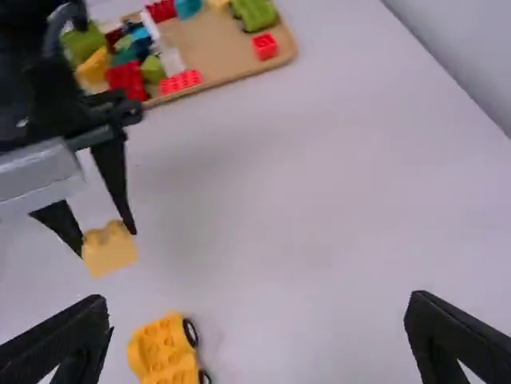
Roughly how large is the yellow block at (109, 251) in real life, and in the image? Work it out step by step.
Physical size ≈ 3.2 cm
Edge pixels: (99, 228), (117, 270)
Size in pixels = sqrt((117 - 99)^2 + (270 - 228)^2) = 46 px
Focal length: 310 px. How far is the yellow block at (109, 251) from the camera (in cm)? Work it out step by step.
Depth = focal length * physical size / size in pixels = 310 * 3.2 / 46 = 21.6 cm
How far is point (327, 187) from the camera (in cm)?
36.7
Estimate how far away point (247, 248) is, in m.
0.345
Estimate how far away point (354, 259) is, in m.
0.321
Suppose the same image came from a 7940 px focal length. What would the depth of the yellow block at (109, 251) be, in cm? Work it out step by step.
Depth = focal length * physical size / size in pixels = 7940 * 3.2 / 46 = 552.3 cm
